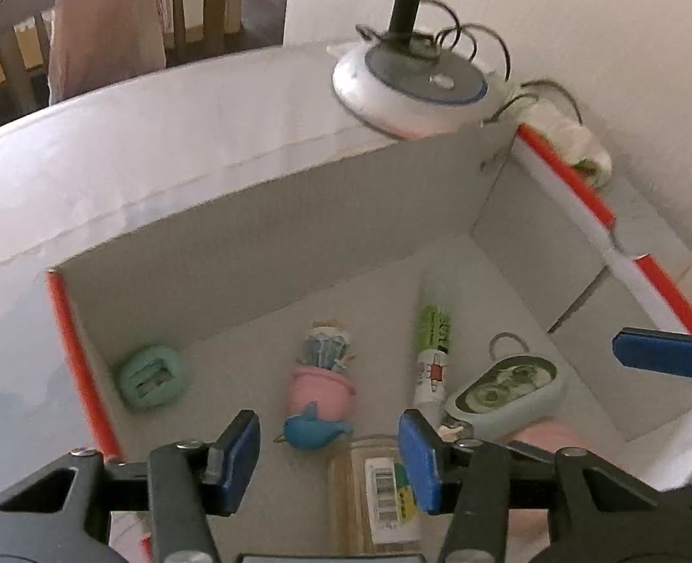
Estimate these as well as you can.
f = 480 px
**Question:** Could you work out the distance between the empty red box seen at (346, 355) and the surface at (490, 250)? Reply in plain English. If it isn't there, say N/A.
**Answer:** N/A

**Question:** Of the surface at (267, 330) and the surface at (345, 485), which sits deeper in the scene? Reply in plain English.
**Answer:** Between the surface at (267, 330) and the surface at (345, 485), the more distant from the lens is the surface at (267, 330).

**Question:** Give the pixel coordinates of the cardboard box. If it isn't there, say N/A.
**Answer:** (271, 239)

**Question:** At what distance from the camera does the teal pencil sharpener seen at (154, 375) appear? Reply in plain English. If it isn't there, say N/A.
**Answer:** The camera depth at the teal pencil sharpener seen at (154, 375) is 22.8cm.

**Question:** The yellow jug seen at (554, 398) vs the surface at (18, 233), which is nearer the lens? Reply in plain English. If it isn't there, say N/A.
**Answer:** N/A

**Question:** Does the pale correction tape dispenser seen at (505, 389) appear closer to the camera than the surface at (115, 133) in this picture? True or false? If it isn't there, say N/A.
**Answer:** true

